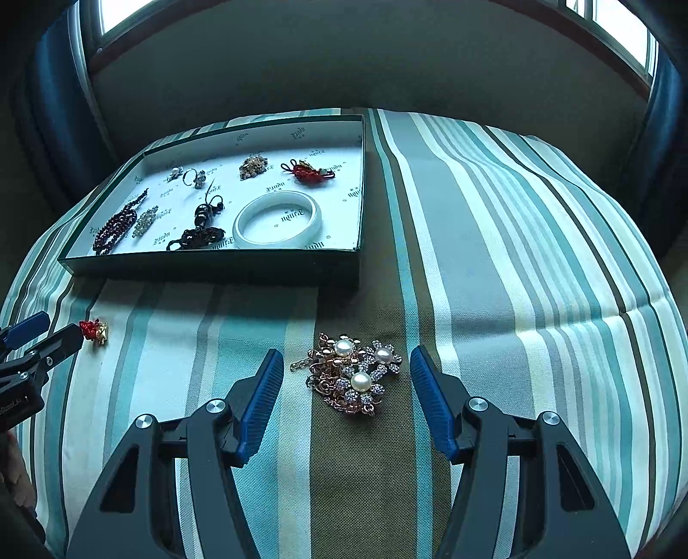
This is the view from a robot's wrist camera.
Can you tell me which is farther away, the rose-gold pearl brooch at (353, 373) or the striped cloth at (516, 257)? the striped cloth
Depth-wise, point (146, 155) or point (255, 345): which comes first? point (255, 345)
Point (321, 84) is how far from the camera? A rough figure will do. 52 cm
How much farther away does point (169, 118) sit than point (284, 186)? A rough figure will do. 32 cm
Along the viewing direction, how far away is point (505, 200)? A rough figure will do. 21 cm
Looking at this photo, what's the depth of point (164, 355)? A rough figure will do. 13 cm
How far do you reckon the rose-gold pearl brooch at (353, 373) is from point (164, 355)? A rough figure will do. 12 cm
